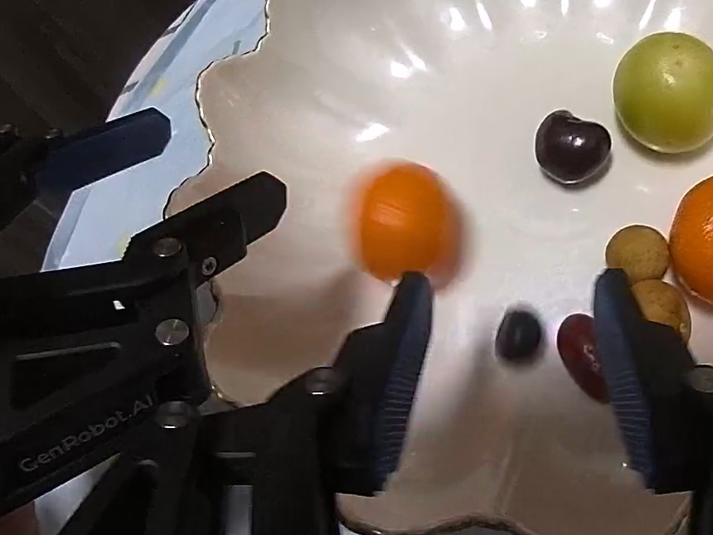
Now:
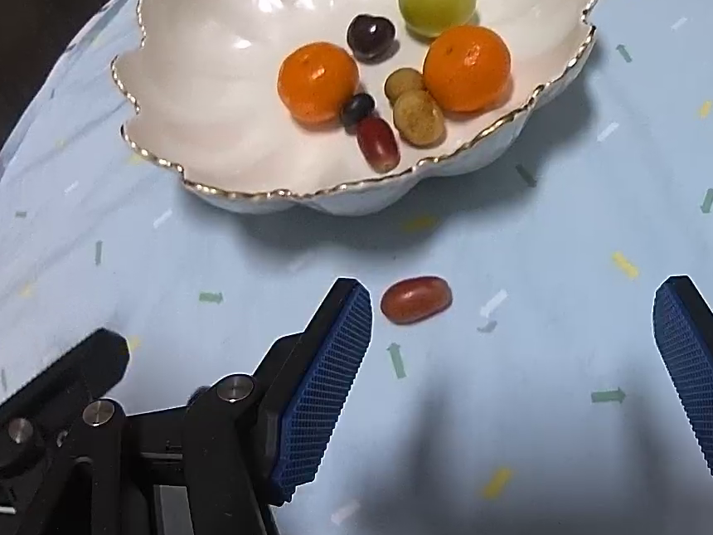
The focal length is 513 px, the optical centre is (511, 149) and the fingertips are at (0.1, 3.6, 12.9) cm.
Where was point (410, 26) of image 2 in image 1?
[632, 132]
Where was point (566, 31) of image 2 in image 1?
out of view
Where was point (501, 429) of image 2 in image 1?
out of view
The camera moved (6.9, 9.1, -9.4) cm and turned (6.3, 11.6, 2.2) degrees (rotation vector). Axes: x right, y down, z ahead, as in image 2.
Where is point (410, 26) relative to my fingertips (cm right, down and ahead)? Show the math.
In image 1: (632, 132)
Lens distortion: small
Corrected for the turn = (632, 132) rotated by (-6.3, -11.6, -2.2) degrees = (526, 186)
Shift in y = 186 − 26 = 160 px
Pixels from centre = 186 − 149 = 37 px
Depth = (focal length × move down − pixels from centre × move ahead) ÷ shift = (513 × 9.1 − 37 × (-9.4)) ÷ 160 = (4668.3 − (-347.8)) ÷ 160 = 5016.1 ÷ 160 = 31.4 cm
Right of the camera ≈ -6.4 cm
Down from the camera ≈ -7.8 cm
Offset = (right, down, depth) − fingertips = (-6.4, -7.8, 31.4) − (0.1, 3.6, 12.9) = (-6.5, -11.4, 18.5) cm
Between the fingers? no
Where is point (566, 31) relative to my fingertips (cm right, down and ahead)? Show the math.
In image 1: out of view, so can't triangulate
Depth ≈ 26.8 cm
Right of the camera ≈ 3.0 cm
Down from the camera ≈ -6.3 cm
Offset = (right, down, depth) − fingertips = (3.0, -6.3, 26.8) − (0.1, 3.6, 12.9) = (2.9, -9.9, 13.9) cm
Between the fingers? no
